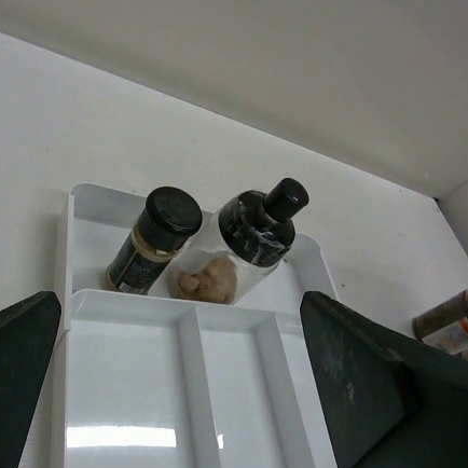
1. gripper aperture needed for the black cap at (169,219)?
About 1.8in across.
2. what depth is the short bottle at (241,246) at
Estimated at 12.1in.
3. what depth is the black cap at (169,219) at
The camera is 10.7in from the black cap at (169,219).
